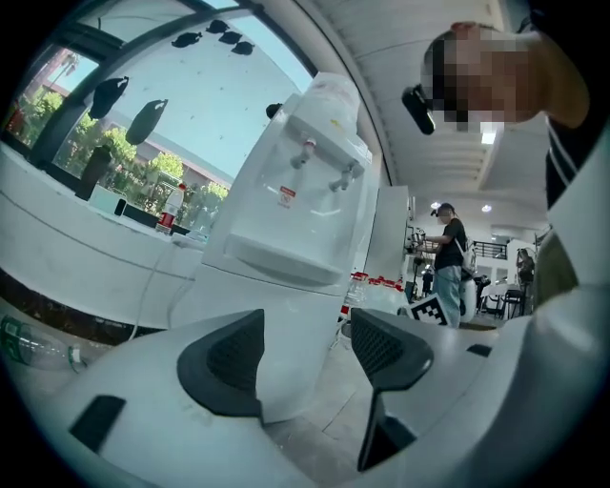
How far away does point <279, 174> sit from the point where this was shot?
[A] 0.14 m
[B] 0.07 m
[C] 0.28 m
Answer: C
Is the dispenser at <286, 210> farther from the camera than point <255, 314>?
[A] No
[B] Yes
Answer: B
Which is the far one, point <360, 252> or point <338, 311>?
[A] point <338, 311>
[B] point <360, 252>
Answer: B
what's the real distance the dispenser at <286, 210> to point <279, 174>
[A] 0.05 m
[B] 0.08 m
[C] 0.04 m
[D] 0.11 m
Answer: B
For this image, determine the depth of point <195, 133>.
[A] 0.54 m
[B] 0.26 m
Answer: A
